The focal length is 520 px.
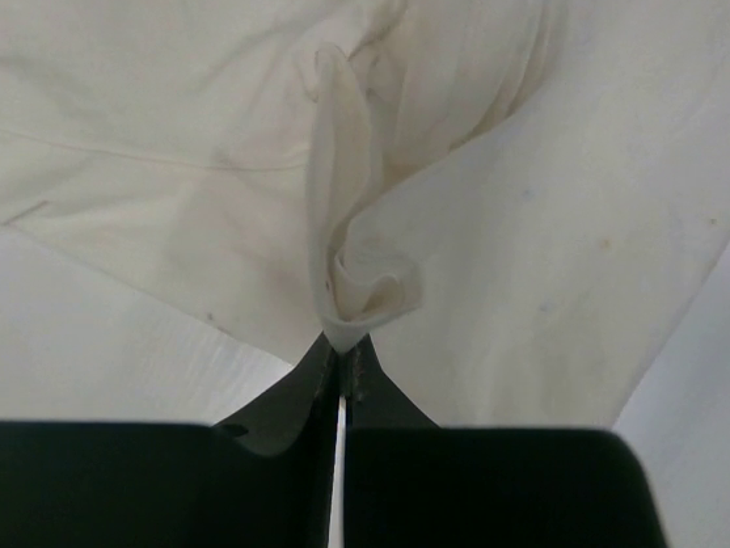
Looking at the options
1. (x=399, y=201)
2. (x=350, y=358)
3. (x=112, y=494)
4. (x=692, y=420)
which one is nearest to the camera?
(x=112, y=494)

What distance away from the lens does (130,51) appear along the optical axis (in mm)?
243

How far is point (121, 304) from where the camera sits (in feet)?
0.838

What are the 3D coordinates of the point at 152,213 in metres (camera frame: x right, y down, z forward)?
(-0.103, -0.030, 0.250)

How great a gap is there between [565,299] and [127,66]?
23.6 centimetres

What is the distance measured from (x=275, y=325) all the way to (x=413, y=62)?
14.0cm

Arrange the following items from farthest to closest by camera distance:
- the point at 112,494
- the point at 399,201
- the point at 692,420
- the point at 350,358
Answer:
1. the point at 692,420
2. the point at 399,201
3. the point at 350,358
4. the point at 112,494

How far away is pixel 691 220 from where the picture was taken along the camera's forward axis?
0.237m

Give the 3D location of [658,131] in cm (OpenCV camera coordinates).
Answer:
(13.4, -6.5, 23.3)

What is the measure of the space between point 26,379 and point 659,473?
323 millimetres

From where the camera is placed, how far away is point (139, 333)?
0.842 ft

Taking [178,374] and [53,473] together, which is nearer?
[53,473]

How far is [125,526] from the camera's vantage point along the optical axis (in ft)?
0.099

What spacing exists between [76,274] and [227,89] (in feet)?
0.388

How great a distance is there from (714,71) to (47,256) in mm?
329

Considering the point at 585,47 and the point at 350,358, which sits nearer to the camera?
the point at 350,358

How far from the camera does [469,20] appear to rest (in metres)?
0.226

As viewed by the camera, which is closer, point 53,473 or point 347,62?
point 53,473

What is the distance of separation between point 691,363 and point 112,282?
0.285m

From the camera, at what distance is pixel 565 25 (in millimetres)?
230

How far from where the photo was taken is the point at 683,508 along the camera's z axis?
252 mm

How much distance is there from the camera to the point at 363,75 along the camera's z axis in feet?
0.783

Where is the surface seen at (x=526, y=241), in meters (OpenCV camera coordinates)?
(0.076, -0.015, 0.242)
